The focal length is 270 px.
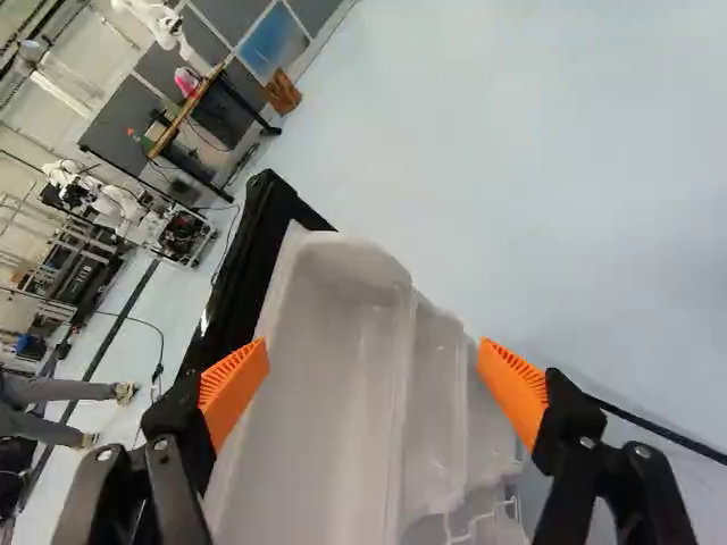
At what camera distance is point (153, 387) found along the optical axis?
1.933 metres

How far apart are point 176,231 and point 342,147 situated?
5.421 feet

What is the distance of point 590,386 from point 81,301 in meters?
5.805

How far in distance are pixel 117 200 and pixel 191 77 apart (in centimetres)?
132.4

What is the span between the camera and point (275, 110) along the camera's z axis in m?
2.913

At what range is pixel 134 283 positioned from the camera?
3334 mm

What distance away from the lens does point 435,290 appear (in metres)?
1.023

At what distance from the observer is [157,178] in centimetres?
265.5

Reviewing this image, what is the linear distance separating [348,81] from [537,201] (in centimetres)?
221.3

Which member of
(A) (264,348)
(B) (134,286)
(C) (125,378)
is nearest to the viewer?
(A) (264,348)

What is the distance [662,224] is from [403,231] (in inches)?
33.28

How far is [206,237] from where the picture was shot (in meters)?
2.453

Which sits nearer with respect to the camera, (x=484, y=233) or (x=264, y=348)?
(x=264, y=348)

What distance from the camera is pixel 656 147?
0.817 metres

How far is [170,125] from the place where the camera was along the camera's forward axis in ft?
7.972

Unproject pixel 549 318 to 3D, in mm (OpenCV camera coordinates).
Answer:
(506, 100, 783)

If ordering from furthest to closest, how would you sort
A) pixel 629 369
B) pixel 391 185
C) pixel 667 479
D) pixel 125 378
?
pixel 125 378 → pixel 391 185 → pixel 629 369 → pixel 667 479

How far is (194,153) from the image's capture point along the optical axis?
2762mm

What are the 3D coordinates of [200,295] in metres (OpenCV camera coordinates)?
(-1.408, 0.093, 2.158)

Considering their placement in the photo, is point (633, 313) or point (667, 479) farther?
point (633, 313)

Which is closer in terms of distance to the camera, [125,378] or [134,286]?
[125,378]

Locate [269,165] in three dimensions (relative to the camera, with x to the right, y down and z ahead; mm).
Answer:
(-1004, -1133, 2553)

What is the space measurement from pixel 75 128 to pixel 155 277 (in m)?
1.635
